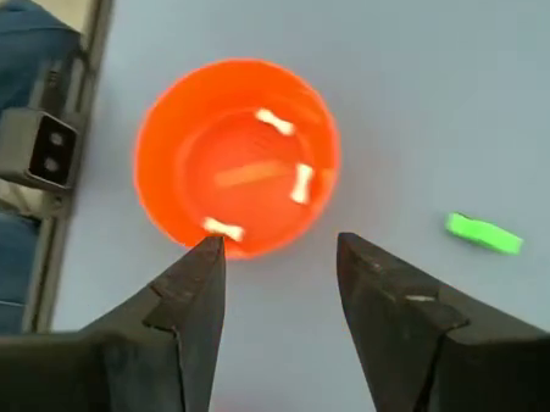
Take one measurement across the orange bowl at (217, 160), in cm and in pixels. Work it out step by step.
Actual span ≈ 10.4 cm
Edge pixels: (219, 221), (263, 61)
Apparent span = √((263 - 219)² + (221 - 61)²) = 166 px
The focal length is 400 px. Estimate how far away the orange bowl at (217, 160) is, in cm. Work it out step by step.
Distance from the camera = focal length · actual span / apparent span = 400 · 10.4 / 166 = 25.1 cm
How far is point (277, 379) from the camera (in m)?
0.238
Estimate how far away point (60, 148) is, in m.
0.265
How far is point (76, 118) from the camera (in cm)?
29.5
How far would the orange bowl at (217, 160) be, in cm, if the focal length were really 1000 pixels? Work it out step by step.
Distance from the camera = focal length · actual span / apparent span = 1000 · 10.4 / 166 = 62.7 cm
